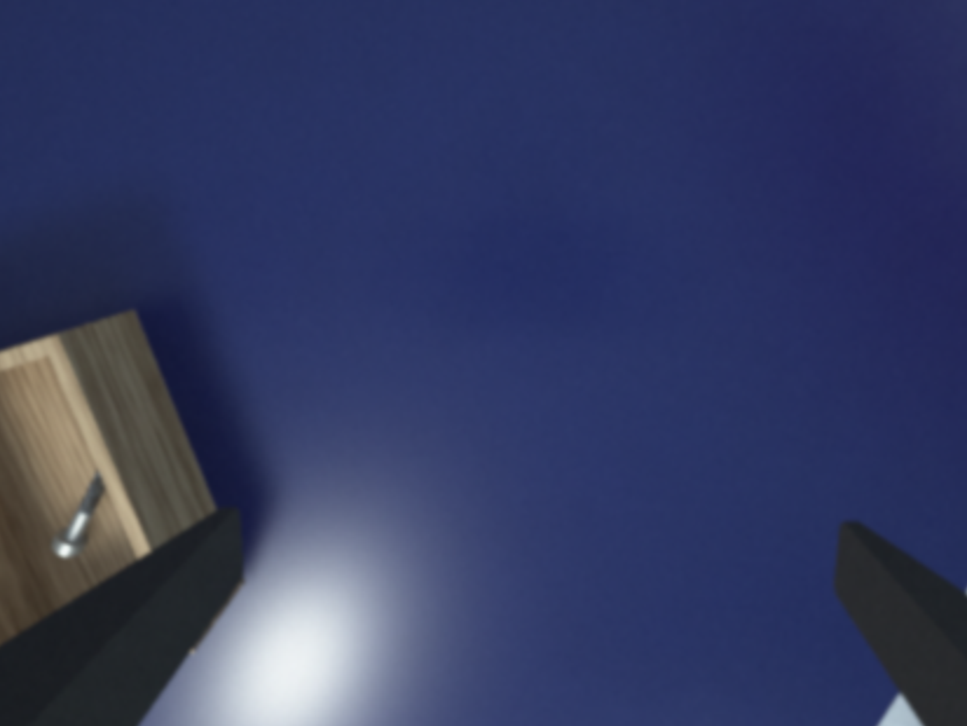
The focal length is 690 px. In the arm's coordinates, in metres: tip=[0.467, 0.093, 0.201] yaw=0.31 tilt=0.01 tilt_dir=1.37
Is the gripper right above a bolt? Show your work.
Bolt: at (76, 532)
Where the gripper would land: (537, 358)
Gap right in the picture ≈ -0.175 m
Gap up in the picture ≈ -0.069 m
Picture right, in the arm's axes = (cos(yaw), sin(yaw)) = (cos(0.31), sin(0.31)) = (0.952, 0.305)
Picture up, in the arm's axes = (-sin(yaw), cos(yaw)) = (-0.305, 0.952)
Move = gap right × picture right + gap up × picture up = -0.175 × (0.952, 0.305) + (-0.069) × (-0.305, 0.952) = (-0.146, -0.119) m
New position = tip + move = (0.467, 0.093) + (-0.146, -0.119) = (0.321, -0.026) m
Distance to move = √((-0.146)² + (-0.119)²) = 0.188 m
Lined up (within 0.02 m)? 0.188 ≥ 0.02, so no
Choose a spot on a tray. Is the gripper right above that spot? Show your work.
Tray: at (29, 476)
Where the gripper would land: (537, 358)
Gap right in the picture ≈ -0.198 m
Gap up in the picture ≈ -0.050 m
Picture right, in the arm's axes = (cos(yaw), sin(yaw)) = (cos(0.31), sin(0.31)) = (0.952, 0.305)
Picture up, in the arm's axes = (-sin(yaw), cos(yaw)) = (-0.305, 0.952)
Move = gap right × picture right + gap up × picture up = -0.198 × (0.952, 0.305) + (-0.050) × (-0.305, 0.952) = (-0.173, -0.108) m
New position = tip + move = (0.467, 0.093) + (-0.173, -0.108) = (0.294, -0.015) m
Distance to move = √((-0.173)² + (-0.108)²) = 0.204 m
Lined up (within 0.02 m)? 0.204 ≥ 0.02, so no
